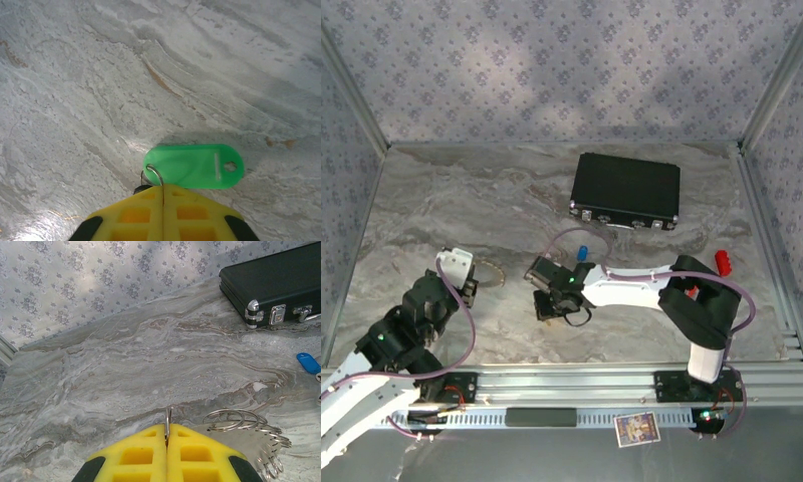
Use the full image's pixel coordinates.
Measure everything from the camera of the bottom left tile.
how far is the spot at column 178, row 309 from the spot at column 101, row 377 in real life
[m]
Roughly 0.272 m.
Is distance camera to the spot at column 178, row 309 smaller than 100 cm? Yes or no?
Yes.
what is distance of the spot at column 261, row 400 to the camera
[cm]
Roughly 30.9 cm.
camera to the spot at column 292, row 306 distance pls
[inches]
Roughly 14.7 in.
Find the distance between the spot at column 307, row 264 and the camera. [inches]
Roughly 16.5 in.
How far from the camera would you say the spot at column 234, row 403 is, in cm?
Roughly 31.6 cm.
